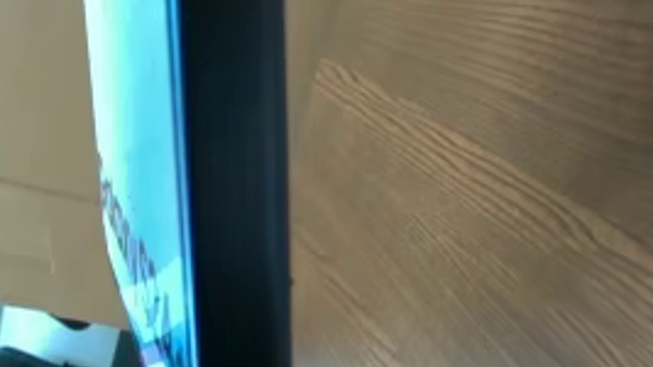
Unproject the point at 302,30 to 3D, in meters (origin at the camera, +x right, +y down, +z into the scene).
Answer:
(-0.031, -0.170, 0.902)

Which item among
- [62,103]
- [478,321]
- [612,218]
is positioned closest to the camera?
[612,218]

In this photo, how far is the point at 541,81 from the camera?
1.682 feet

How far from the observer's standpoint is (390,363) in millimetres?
608

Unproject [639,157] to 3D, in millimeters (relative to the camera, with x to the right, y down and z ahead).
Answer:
(152, -12, 423)

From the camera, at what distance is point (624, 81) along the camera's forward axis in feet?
1.459

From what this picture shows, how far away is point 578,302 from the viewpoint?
438mm

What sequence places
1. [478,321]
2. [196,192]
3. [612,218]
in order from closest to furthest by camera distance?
[196,192] < [612,218] < [478,321]

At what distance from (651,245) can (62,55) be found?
0.655 m

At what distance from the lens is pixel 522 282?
487 mm

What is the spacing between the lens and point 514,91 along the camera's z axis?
535mm

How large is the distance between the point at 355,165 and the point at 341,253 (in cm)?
8.2

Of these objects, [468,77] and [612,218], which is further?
[468,77]

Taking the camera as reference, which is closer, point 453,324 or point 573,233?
point 573,233

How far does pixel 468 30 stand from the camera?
0.608 metres

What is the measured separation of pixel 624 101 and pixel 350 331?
32.2 centimetres

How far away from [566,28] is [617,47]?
52 millimetres

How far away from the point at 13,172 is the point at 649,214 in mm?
681

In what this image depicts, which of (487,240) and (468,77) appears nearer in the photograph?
(487,240)

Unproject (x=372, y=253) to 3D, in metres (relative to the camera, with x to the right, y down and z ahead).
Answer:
(0.036, 0.059, 0.674)

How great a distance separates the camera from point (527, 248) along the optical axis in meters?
0.489

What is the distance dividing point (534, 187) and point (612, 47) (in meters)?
0.089

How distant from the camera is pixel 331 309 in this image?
0.730 meters
